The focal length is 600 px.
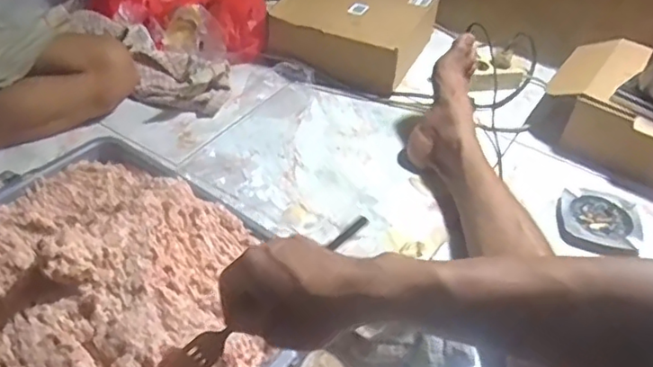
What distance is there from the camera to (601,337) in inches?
14.58

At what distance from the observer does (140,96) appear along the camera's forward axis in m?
1.011

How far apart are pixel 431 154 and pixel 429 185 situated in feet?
0.160

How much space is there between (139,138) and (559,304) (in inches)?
29.28

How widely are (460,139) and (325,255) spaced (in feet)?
1.707

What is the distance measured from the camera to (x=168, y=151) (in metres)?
0.919

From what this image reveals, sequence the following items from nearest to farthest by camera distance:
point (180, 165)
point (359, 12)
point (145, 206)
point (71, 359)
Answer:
point (71, 359)
point (145, 206)
point (180, 165)
point (359, 12)

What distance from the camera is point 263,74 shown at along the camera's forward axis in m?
1.097

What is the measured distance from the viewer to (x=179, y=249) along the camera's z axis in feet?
2.015

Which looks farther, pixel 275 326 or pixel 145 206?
pixel 145 206

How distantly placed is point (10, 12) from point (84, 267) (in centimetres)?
93.9

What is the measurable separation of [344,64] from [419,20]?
177 mm

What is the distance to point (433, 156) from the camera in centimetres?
91.4

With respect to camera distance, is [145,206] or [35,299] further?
[145,206]

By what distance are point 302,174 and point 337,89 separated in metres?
0.254

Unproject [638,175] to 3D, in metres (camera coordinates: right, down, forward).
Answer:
(0.497, -0.012, 0.960)

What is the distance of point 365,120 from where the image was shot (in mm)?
1020

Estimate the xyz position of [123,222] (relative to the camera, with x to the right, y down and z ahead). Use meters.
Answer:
(-0.205, 0.040, 0.601)

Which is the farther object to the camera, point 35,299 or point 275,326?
point 35,299

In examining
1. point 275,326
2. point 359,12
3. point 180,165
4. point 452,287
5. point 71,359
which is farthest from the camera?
point 359,12

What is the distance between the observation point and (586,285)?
1.190 feet

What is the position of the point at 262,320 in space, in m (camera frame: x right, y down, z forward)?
(-0.045, 0.097, 0.422)

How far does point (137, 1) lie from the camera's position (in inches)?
45.14
